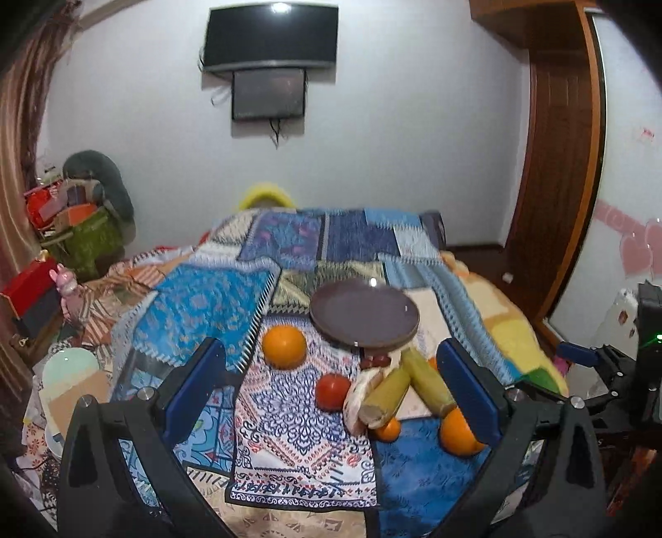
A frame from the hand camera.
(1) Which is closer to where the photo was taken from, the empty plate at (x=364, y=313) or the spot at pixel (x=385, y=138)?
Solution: The nearer one is the empty plate at (x=364, y=313).
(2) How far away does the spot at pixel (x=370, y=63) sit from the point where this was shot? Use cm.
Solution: It's about 114 centimeters away.
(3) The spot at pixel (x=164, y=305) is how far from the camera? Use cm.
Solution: Roughly 37 centimeters.
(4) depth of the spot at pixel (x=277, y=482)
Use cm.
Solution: It's about 18 centimeters away.
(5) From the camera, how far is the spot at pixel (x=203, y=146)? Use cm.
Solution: 118 centimeters from the camera.
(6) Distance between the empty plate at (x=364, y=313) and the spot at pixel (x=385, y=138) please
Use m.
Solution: Around 1.33 meters, point to point.
